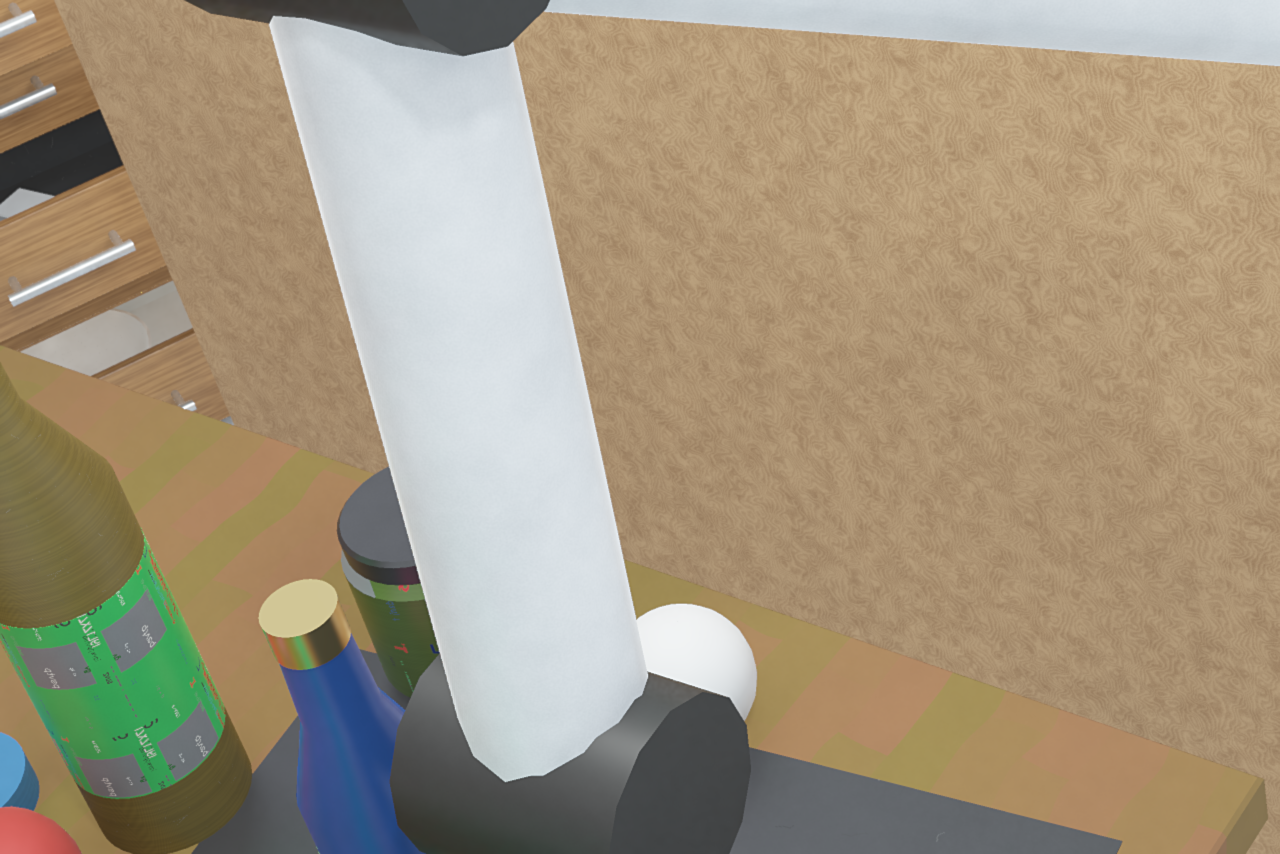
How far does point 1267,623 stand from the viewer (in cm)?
154.6

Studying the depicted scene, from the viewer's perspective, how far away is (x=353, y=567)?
1.18 meters

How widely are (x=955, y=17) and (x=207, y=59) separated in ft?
3.81

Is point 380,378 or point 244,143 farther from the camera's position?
point 244,143

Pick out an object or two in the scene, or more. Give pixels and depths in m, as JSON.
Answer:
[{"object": "bottle", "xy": [336, 723], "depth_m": 0.953}]

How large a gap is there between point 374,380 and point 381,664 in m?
0.45

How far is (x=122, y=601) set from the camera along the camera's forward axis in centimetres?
109.9

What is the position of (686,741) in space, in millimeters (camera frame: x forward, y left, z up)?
(882, -16, -108)

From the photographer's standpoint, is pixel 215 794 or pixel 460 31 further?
pixel 215 794

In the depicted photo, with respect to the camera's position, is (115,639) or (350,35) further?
(115,639)

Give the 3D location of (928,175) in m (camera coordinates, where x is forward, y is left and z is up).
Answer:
(1.471, -0.166, 0.145)

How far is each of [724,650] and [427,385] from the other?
37.3cm

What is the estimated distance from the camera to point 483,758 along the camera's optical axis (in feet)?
2.89

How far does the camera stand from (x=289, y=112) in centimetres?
182.3

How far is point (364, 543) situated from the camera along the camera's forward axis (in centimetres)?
117.1

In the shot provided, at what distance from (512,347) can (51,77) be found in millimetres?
1580

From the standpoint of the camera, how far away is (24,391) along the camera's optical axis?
1.49 meters

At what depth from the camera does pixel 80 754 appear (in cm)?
114.3
